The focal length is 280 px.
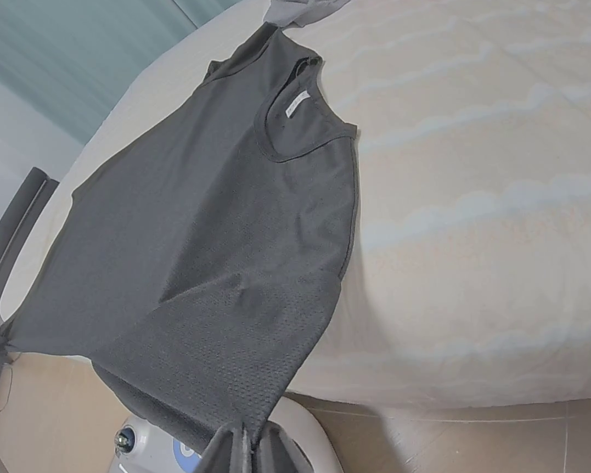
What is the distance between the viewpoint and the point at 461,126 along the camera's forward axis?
17.9 centimetres

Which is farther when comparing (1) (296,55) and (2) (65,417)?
(2) (65,417)

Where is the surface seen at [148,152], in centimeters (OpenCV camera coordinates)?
(-23.1, -14.2, 41.7)

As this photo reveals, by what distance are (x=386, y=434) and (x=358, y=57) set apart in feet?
1.830

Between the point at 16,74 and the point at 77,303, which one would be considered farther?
the point at 16,74

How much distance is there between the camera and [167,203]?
295 millimetres

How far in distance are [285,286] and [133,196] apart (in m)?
0.315

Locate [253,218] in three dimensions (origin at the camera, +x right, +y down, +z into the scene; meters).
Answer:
(-0.031, -0.014, 0.210)

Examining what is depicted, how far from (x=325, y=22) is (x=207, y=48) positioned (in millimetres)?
461

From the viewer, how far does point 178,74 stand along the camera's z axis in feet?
2.305

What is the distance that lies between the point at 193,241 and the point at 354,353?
14.4 centimetres

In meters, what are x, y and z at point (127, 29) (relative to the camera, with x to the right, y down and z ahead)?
(-0.978, -1.351, 1.393)

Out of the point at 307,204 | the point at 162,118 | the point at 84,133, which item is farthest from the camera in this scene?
the point at 84,133

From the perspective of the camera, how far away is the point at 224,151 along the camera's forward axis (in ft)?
0.923

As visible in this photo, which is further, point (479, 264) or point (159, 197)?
point (159, 197)

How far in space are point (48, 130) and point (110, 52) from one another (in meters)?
1.064

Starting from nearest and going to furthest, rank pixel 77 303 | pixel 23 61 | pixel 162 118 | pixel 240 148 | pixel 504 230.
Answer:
1. pixel 504 230
2. pixel 240 148
3. pixel 77 303
4. pixel 162 118
5. pixel 23 61

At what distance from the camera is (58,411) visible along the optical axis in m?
0.847

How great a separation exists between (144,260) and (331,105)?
23.8cm

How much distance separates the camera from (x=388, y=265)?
154 millimetres

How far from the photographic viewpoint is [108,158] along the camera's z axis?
58.5 centimetres

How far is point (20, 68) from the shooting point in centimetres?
142.2

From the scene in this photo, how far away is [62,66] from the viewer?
152.5 cm
